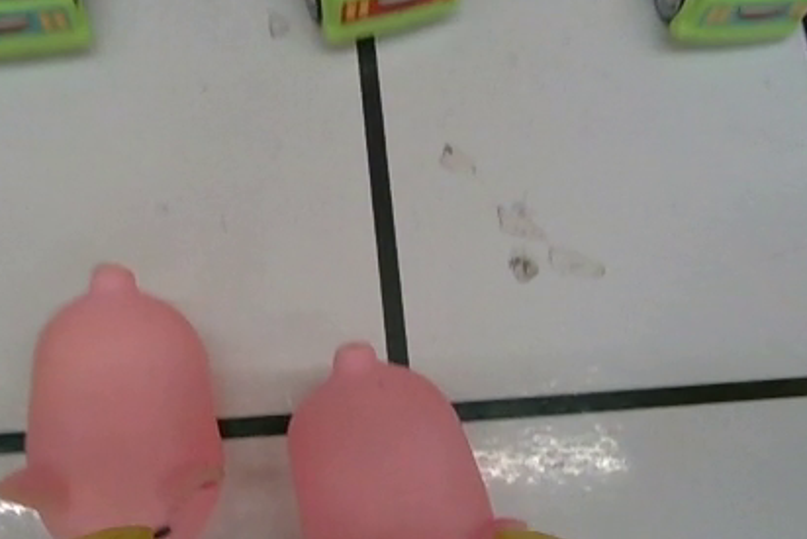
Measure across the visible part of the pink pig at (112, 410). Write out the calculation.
Physical span ≈ 3.1 cm
Endpoints: (32, 387), (222, 443)
Span in pixels = √((222 - 32)² + (443 - 387)²) = 198 px
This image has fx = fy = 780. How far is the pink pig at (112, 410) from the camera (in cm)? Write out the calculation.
Depth = focal length × physical span / span in pixels = 780 × 3.1 / 198 = 12.2 cm
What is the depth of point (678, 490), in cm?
14.3
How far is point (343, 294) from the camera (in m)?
0.15
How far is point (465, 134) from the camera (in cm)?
15.9
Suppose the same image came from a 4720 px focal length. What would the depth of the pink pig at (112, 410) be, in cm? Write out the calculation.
Depth = focal length × physical span / span in pixels = 4720 × 3.1 / 198 = 73.9 cm
